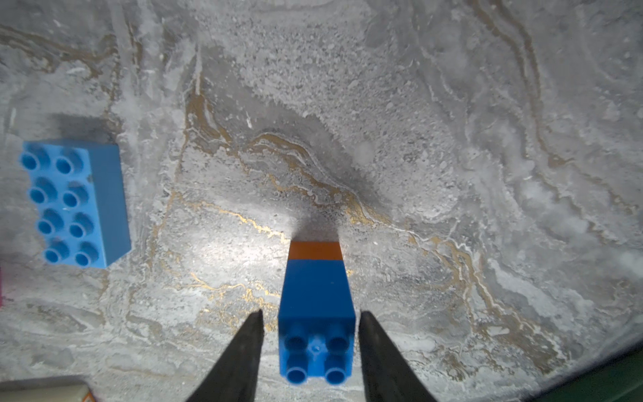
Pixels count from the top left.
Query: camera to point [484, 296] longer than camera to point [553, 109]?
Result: yes
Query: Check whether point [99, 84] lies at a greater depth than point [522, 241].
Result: no
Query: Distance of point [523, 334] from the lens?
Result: 17.4 cm
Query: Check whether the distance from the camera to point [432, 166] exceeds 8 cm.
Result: yes
